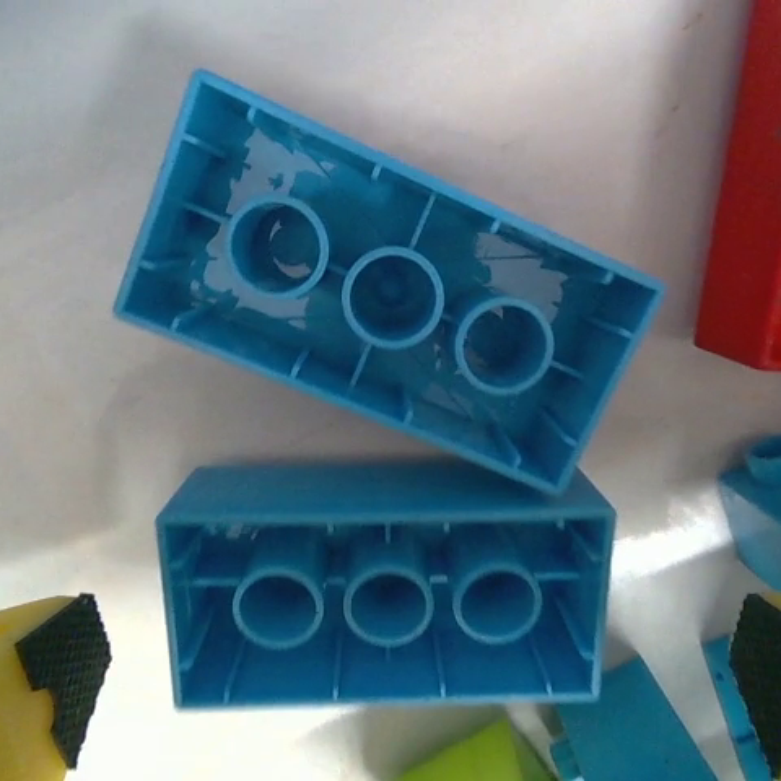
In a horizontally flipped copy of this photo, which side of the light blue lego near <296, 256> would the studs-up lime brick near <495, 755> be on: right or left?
left

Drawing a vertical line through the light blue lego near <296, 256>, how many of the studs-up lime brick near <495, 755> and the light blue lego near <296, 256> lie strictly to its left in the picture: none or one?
none

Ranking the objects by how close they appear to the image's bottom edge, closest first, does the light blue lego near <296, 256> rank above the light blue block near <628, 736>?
no

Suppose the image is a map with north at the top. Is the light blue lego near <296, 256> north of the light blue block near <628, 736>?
yes

